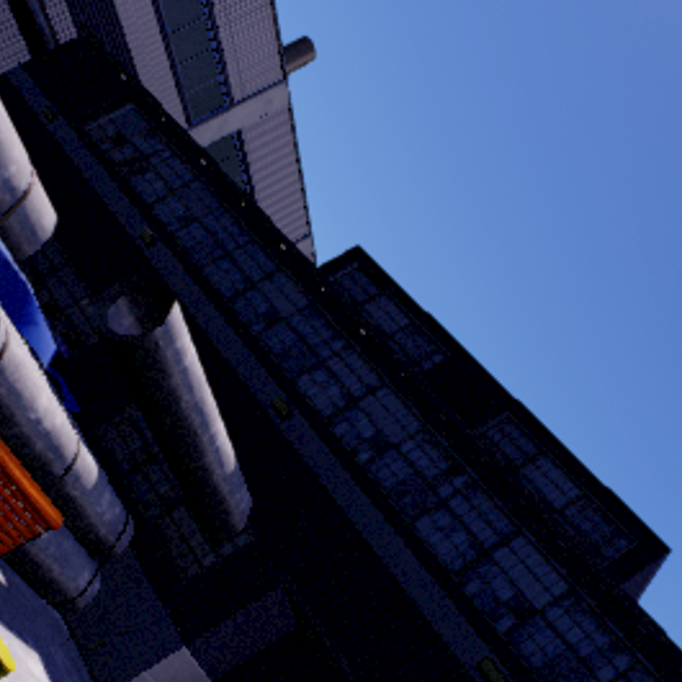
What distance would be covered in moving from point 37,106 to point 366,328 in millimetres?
12375

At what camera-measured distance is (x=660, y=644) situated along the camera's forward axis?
12.2 meters

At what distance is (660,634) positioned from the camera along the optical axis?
1221 cm

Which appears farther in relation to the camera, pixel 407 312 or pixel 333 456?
pixel 407 312

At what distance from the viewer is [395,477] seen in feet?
48.1

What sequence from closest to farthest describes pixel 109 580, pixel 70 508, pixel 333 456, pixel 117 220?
pixel 70 508
pixel 109 580
pixel 333 456
pixel 117 220

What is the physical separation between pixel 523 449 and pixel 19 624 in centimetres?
1159

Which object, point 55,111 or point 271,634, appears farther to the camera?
point 55,111

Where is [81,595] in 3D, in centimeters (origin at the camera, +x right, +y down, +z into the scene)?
(-432, 424, 1288)

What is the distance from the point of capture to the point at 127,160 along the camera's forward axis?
69.5 feet

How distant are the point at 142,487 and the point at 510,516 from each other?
21.9 ft

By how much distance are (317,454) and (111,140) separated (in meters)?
11.4

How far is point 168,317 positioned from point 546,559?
7455mm

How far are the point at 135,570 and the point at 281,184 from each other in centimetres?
2536

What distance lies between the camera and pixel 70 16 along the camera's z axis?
89.3 feet

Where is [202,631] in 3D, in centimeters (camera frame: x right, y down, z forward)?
(-231, 483, 1291)

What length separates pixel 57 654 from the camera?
37.0ft

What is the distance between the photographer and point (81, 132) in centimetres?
2190

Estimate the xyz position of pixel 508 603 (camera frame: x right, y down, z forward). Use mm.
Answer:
(2649, 4255, 12986)

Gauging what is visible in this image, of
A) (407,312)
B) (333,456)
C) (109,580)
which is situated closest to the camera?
(109,580)

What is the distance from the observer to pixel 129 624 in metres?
13.1

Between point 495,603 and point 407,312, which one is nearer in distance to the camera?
point 495,603

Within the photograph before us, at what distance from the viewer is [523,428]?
18.5 metres
